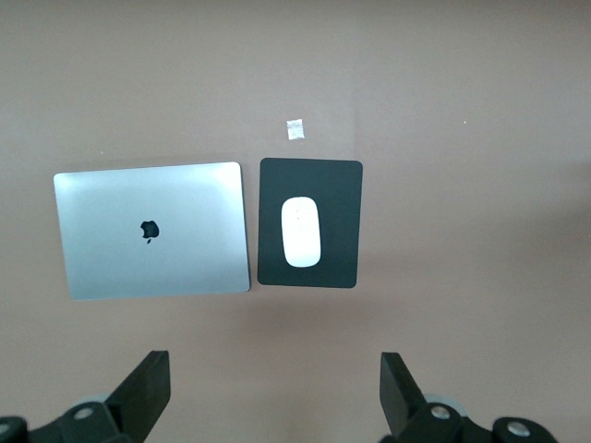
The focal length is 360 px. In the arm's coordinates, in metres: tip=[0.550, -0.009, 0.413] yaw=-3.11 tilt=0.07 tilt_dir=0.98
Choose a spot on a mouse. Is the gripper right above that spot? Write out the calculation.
Mouse: pixel (300, 226)
Going straight down, the gripper lands at: (301, 229)
Error right in the image ≈ -0.002 m
Error up in the image ≈ 0.004 m
Image right, in the arm's axes = (cos(yaw), sin(yaw)) = (cos(-3.11), sin(-3.11)) = (-1.000, -0.032)
Image up, in the arm's axes = (-sin(yaw), cos(yaw)) = (0.032, -1.000)
Move = error right * image right + error up * image up = -0.002 * (-1.000, -0.032) + 0.004 * (0.032, -1.000) = (0.002, -0.004) m
Target = tip + move = (0.550, -0.009) + (0.002, -0.004) = (0.552, -0.013) m
Distance to move = sqrt(0.002^2 + (-0.004)^2) = 0.004 m
Lined up (within 0.02 m)? 0.004 < 0.02, so yes
